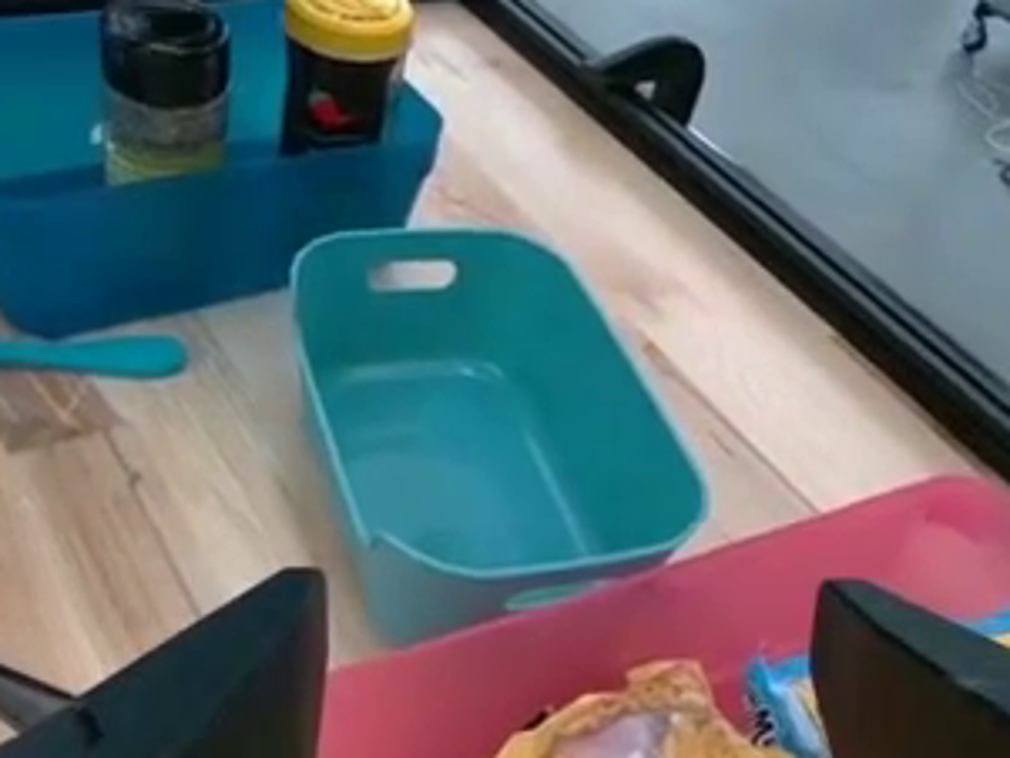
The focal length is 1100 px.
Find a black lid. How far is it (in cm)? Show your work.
Position in the image: (162, 31)
Endpoints: (102, 50), (229, 50)
Size in pixels = 229 - 102 = 127 px
Real size ≈ 4.3 cm
Distance = focal length × real size / size in pixels = 1100 × 4.3 / 127 = 37.2 cm
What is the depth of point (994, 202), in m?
2.602
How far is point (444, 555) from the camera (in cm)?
36.9
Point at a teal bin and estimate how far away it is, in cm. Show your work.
Position in the image: (498, 444)
Endpoints: (324, 456), (628, 360)
Size in pixels = √((628 - 324)² + (456 - 360)²) = 319 px
Real size ≈ 11.3 cm
Distance = focal length × real size / size in pixels = 1100 × 11.3 / 319 = 39.0 cm
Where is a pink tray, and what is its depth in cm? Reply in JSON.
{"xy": [937, 541], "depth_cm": 35.3}
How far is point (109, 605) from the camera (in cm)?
33.1
